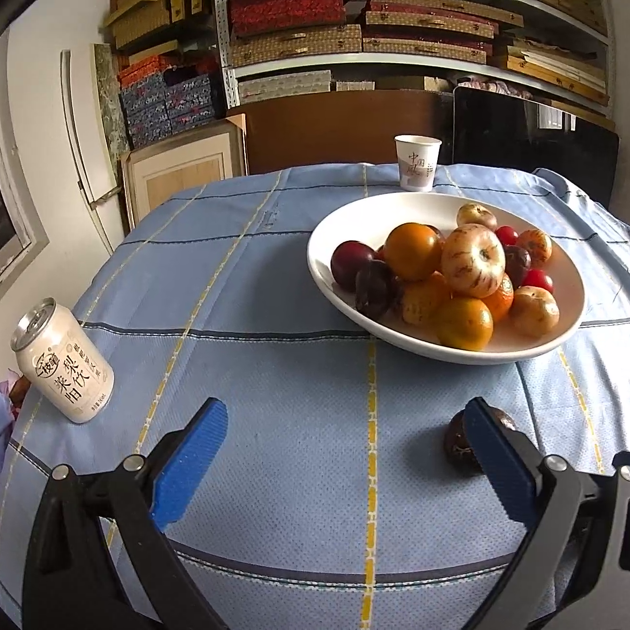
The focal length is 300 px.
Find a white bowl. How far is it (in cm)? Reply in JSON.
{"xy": [366, 222], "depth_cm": 31.0}
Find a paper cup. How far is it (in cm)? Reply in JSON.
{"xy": [417, 151], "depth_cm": 38.1}
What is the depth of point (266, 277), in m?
0.282
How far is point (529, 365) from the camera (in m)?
0.187
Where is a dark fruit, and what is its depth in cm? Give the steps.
Location: (377, 294)
Edge pixels: (357, 272), (391, 306)
Span in the image = √((391 − 357)² + (306 − 272)²) = 48 px
Real span ≈ 3.1 cm
Distance from the camera = focal length × real span / span in the image = 300 × 3.1 / 48 = 19.4 cm
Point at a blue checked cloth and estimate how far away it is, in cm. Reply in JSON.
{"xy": [207, 303], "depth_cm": 26.0}
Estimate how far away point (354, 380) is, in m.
0.195
